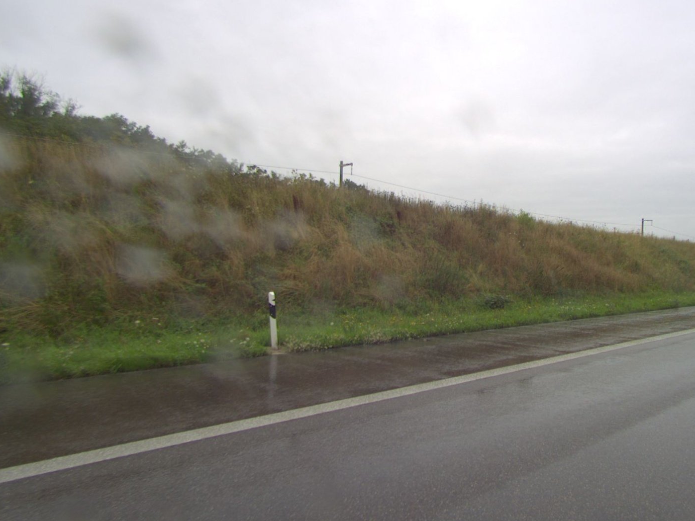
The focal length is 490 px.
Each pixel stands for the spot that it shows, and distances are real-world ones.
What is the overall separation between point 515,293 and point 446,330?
861 centimetres

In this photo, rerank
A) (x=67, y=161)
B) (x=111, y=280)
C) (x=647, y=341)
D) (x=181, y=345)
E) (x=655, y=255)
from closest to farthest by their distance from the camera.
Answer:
(x=181, y=345), (x=647, y=341), (x=111, y=280), (x=67, y=161), (x=655, y=255)

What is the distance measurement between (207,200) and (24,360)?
27.2 ft

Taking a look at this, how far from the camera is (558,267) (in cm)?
2125

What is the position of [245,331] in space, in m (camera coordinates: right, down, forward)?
(-1.95, 1.32, 9.67)

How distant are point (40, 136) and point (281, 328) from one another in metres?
10.0

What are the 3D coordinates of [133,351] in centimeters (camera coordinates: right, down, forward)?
(-340, 139, 816)

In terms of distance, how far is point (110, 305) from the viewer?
36.2 ft

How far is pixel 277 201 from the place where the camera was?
16017 millimetres

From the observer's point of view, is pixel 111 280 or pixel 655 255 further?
pixel 655 255

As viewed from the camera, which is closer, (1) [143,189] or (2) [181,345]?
(2) [181,345]

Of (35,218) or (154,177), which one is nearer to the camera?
(35,218)

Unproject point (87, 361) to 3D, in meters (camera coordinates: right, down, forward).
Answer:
(-3.81, 1.44, 7.60)

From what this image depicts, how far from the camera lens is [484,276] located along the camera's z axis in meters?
19.5

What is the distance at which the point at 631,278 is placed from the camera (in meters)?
25.8

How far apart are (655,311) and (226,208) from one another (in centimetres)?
1693

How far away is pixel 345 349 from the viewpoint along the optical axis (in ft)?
32.7

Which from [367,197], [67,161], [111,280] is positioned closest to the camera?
[111,280]

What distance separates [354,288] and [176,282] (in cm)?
529

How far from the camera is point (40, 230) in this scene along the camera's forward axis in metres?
12.3

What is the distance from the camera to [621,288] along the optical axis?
24839 mm

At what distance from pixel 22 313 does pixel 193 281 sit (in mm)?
3436

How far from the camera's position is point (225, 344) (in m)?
9.00
